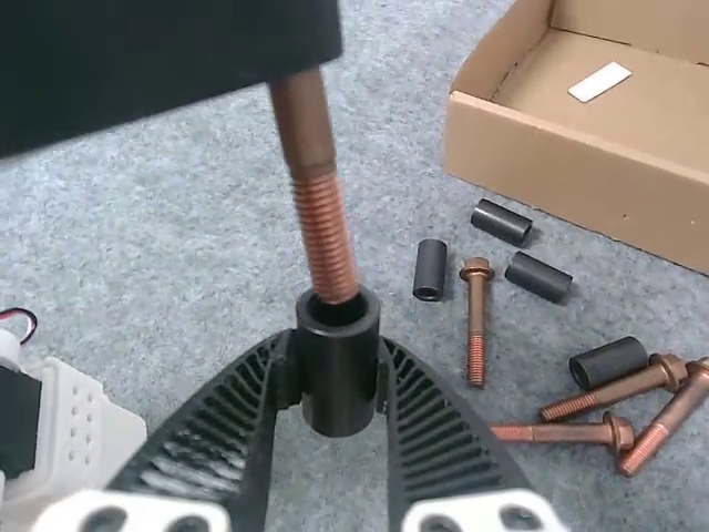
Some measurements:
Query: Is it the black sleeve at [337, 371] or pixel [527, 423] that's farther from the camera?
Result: pixel [527, 423]
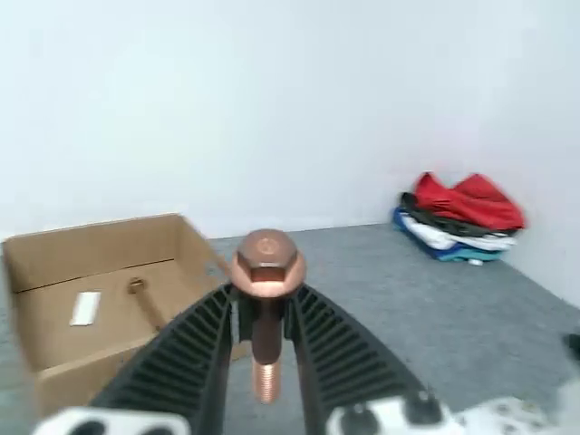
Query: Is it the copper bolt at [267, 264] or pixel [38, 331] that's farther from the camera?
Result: pixel [38, 331]
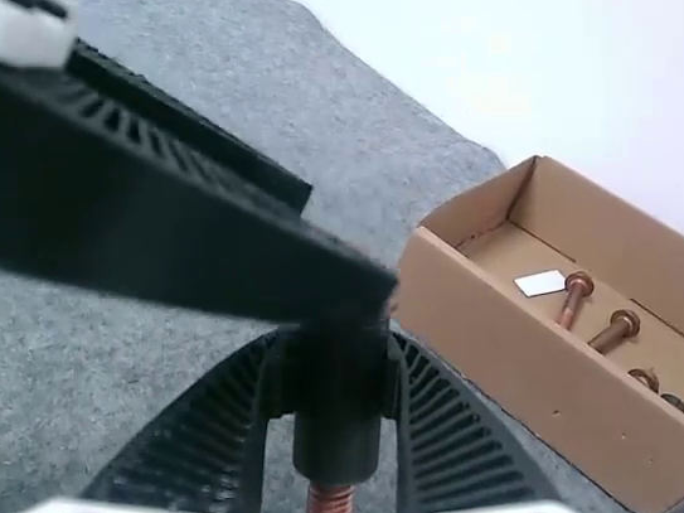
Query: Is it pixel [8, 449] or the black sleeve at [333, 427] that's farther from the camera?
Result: pixel [8, 449]
